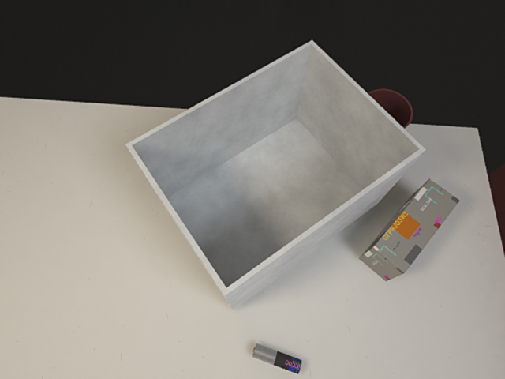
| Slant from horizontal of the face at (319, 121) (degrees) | 90° |
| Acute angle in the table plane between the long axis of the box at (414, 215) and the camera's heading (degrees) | 43° |
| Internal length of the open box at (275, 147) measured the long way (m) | 0.274 m |
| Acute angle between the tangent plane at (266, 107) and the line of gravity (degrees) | 0° |
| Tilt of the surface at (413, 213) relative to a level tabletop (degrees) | 0° |
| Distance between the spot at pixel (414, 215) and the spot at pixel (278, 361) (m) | 0.272 m |
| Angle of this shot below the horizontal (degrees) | 66° |
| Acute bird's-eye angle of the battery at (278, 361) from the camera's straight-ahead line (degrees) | 72° |
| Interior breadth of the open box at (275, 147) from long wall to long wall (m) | 0.201 m |
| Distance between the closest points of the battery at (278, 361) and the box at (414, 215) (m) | 0.168 m |
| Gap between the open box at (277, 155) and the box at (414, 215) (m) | 0.032 m |
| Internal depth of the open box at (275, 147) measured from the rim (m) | 0.172 m |
